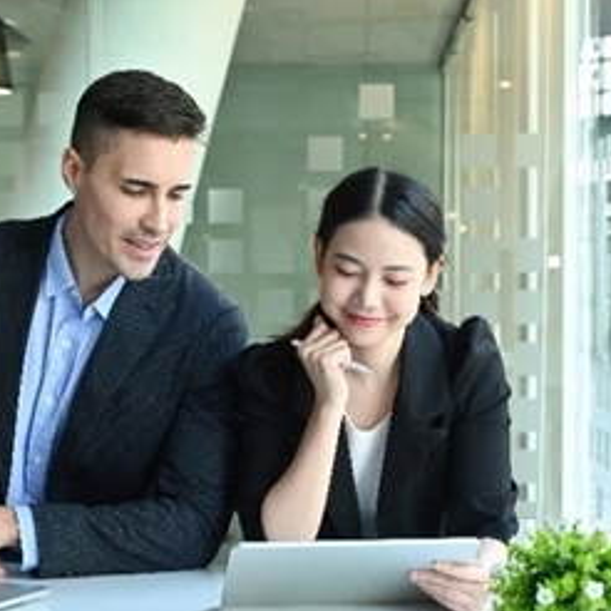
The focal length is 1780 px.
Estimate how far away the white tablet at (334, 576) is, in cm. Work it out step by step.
Edge pixels: (227, 563), (474, 560)
Physical size ≈ 30.7 cm
Apparent size = √((474 - 227)² + (563 - 560)²) = 247 px
Distance = focal length × physical size / apparent size = 1780 × 30.7 / 247 = 221.2 cm
